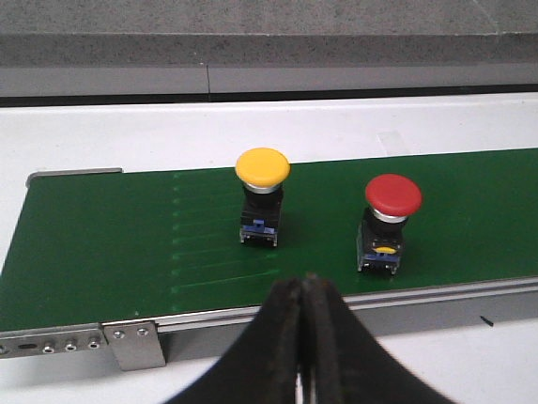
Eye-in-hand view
What's the grasp width for the red button at pixel (391, 193)? Tell me briefly. 3.7 centimetres or so.
